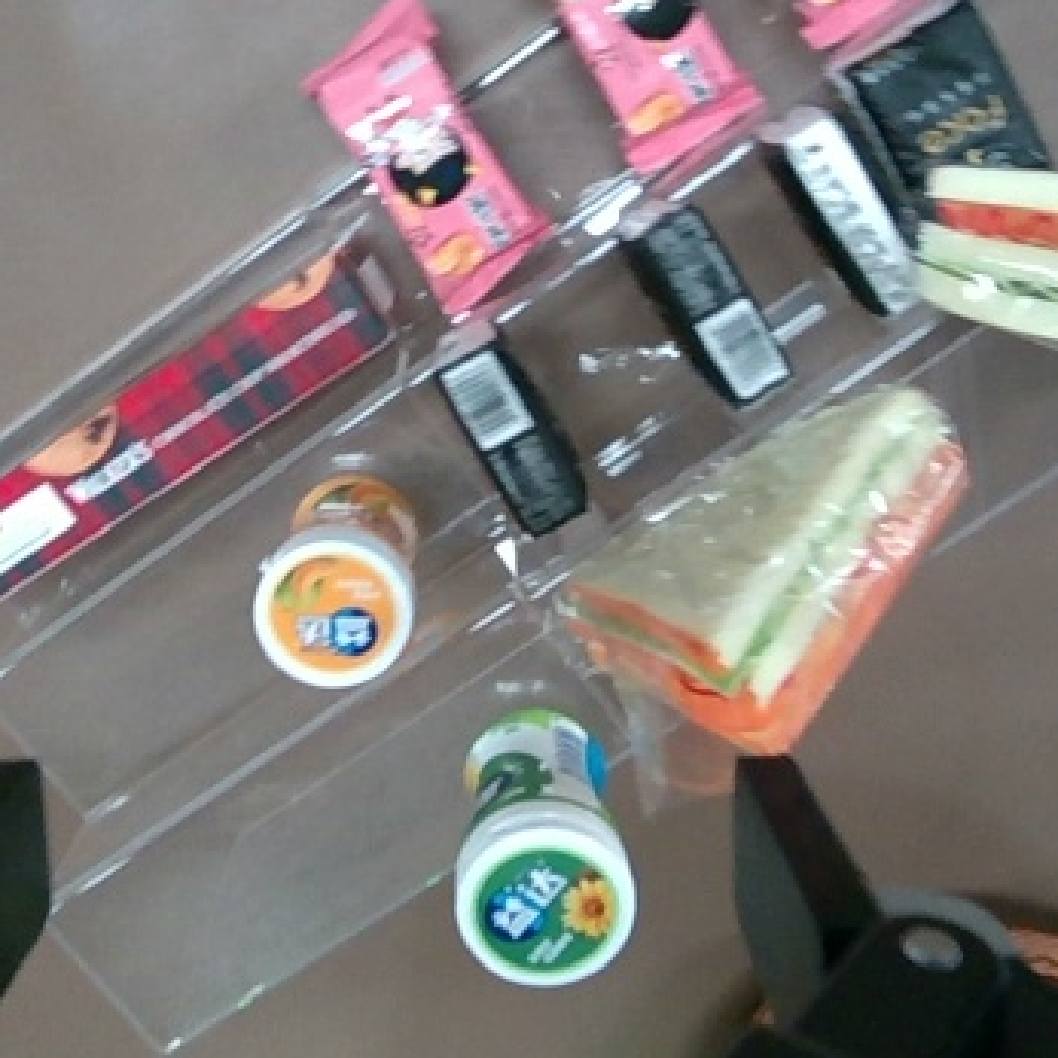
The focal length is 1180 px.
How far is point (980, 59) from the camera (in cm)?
41.8
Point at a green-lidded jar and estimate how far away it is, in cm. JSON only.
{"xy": [547, 882], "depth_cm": 36.0}
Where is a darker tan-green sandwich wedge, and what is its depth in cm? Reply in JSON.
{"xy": [779, 562], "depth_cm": 33.7}
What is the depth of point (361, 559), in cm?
40.3
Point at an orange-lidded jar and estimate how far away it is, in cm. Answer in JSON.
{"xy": [333, 608], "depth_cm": 40.6}
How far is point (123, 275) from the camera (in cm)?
55.5
